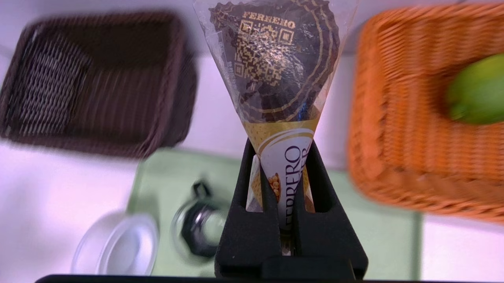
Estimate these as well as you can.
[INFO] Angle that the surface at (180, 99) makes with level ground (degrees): 71°
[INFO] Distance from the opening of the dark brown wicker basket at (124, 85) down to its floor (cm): 10 cm
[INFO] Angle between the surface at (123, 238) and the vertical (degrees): 5°
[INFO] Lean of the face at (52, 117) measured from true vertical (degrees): 13°
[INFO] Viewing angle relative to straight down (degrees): 23°
